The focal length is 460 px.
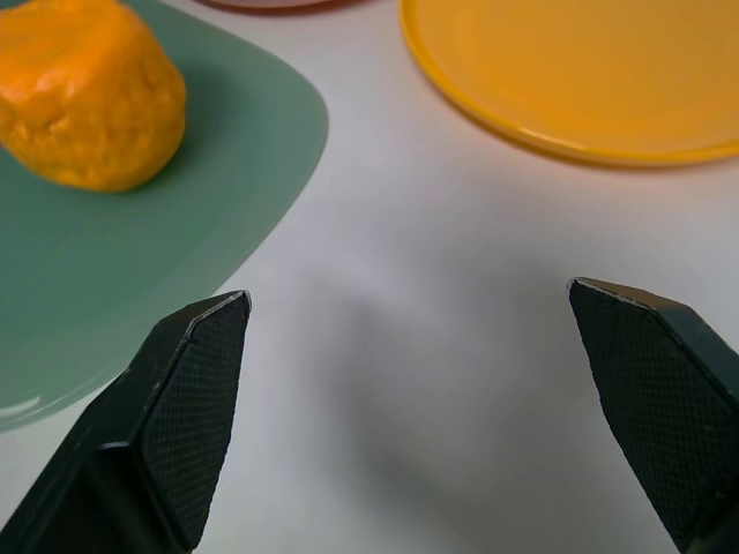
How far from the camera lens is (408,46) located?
0.750ft

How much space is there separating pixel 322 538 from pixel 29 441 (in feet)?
0.326

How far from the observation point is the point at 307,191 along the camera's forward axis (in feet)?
0.613

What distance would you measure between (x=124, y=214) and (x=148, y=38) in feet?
0.221

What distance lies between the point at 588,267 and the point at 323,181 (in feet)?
0.348

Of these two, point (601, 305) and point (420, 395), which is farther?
point (420, 395)

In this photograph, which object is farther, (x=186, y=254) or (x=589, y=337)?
(x=186, y=254)

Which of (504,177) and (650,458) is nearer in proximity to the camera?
(650,458)

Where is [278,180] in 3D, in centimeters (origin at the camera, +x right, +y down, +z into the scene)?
(-3.5, -4.0, 19.0)

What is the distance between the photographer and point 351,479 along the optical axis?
0.128 meters

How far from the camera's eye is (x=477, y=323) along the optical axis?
0.493 ft

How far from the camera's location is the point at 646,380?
73 millimetres

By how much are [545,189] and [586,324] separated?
10.1cm

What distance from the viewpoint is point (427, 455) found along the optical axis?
130mm

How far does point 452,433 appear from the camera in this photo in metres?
0.132

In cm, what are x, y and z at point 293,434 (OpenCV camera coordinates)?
(-2.0, 4.6, 13.3)

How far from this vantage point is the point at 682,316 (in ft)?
0.234

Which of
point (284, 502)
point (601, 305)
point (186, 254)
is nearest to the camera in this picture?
point (601, 305)

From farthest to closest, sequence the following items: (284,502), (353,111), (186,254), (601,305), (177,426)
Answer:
(353,111)
(186,254)
(284,502)
(601,305)
(177,426)

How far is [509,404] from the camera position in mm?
133

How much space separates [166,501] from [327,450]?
0.075m

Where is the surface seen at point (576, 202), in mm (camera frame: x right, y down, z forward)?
(82, -29, 175)

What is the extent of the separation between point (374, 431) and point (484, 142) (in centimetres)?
12.9
